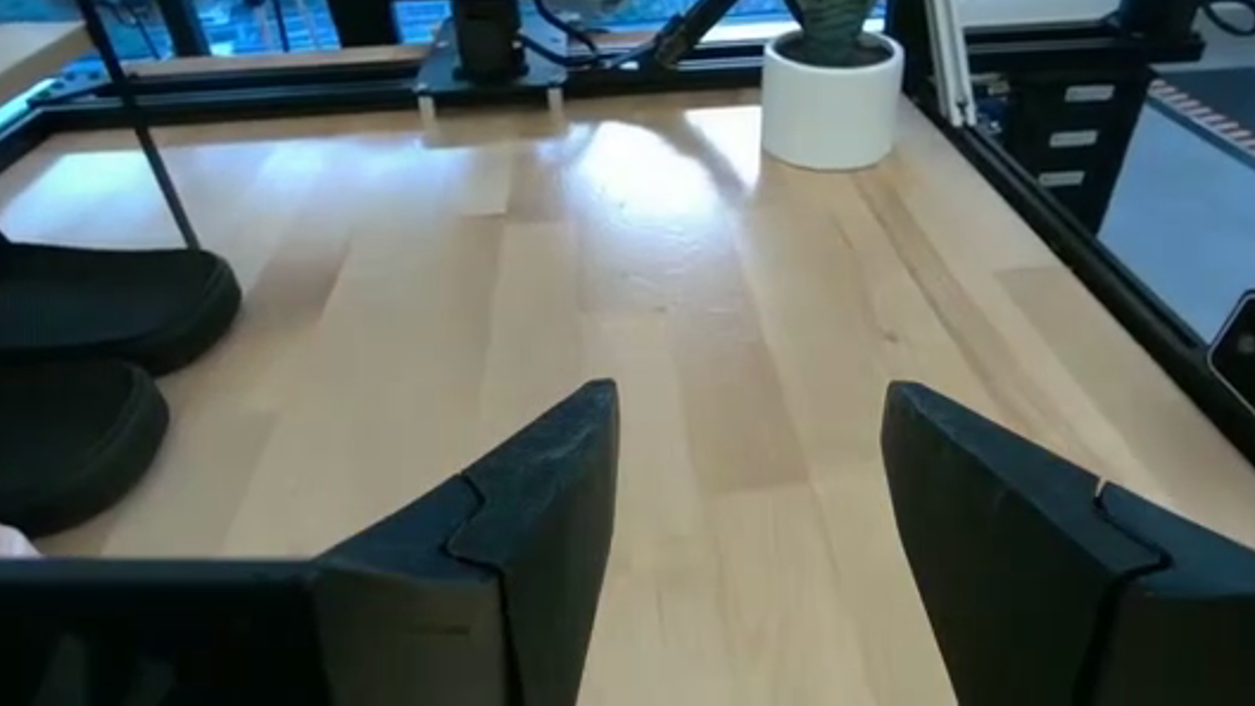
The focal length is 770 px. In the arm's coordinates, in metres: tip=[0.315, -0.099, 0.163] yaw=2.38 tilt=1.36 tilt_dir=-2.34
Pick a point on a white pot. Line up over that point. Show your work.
White pot: at (828, 103)
Spot straight below the gripper: below the picture
Gap right in the picture: about 0.093 m
Gap up in the picture: about 0.423 m
Picture right, in the arm's axes = (cos(yaw), sin(yaw)) = (cos(2.38), sin(2.38)) = (-0.724, 0.690)
Picture up, in the arm's axes = (-sin(yaw), cos(yaw)) = (-0.690, -0.724)
Move = gap right * picture right + gap up * picture up = 0.093 * (-0.724, 0.690) + 0.423 * (-0.690, -0.724) = (-0.359, -0.242) m
Target = tip + move = (0.315, -0.099) + (-0.359, -0.242) = (-0.044, -0.341) m
Length of the move = sqrt((-0.359)^2 + (-0.242)^2) = 0.433 m
Lined up already (within 0.02 m)? 0.433 >= 0.02, so no
